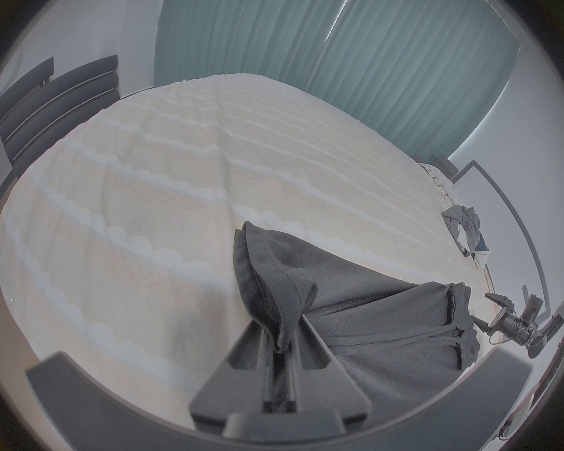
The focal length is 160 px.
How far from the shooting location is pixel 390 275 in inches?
7.55

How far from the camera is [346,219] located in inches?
8.56

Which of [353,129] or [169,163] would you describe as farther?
[353,129]

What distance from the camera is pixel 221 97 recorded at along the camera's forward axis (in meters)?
0.33

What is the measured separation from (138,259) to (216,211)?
0.08m

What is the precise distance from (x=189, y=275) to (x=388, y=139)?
186.9cm

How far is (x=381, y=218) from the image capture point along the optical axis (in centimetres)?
26.1

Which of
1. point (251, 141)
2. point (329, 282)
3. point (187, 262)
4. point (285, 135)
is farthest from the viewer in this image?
point (285, 135)

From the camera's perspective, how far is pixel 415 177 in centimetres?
65.3

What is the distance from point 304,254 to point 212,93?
482mm

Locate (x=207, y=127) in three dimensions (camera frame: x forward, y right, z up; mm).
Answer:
(223, -122, 165)

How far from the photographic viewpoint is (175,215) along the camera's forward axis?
0.13 metres

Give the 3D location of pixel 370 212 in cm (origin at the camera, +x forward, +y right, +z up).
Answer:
(25.7, 15.6, 2.3)

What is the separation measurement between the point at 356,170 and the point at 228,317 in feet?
1.22

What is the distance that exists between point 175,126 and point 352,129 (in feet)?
2.35

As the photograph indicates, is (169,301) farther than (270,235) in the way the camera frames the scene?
No

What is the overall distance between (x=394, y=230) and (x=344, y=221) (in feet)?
0.43

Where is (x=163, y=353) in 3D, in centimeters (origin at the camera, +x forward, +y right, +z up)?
(6.9, -7.7, -8.4)

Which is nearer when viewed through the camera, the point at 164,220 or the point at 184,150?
the point at 164,220

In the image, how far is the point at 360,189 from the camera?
0.29m

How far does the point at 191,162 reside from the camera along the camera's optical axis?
6.69 inches

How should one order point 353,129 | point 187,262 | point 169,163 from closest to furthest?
point 187,262
point 169,163
point 353,129

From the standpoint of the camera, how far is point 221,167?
17.9cm
